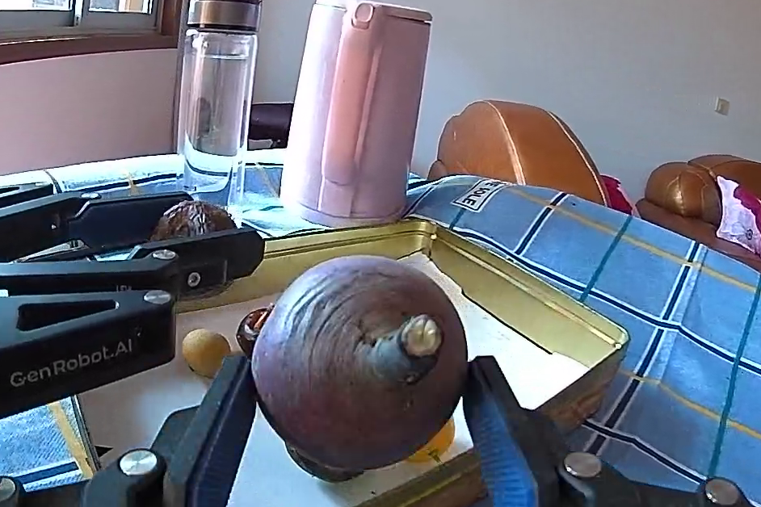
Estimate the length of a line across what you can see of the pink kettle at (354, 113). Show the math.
True size ≈ 12.6 cm
Endpoints: (294, 105), (416, 123)
Size in the image = √((416 − 294)² + (123 − 105)²) = 123 px
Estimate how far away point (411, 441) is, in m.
0.100
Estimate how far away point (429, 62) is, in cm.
239.8
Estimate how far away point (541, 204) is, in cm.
48.5
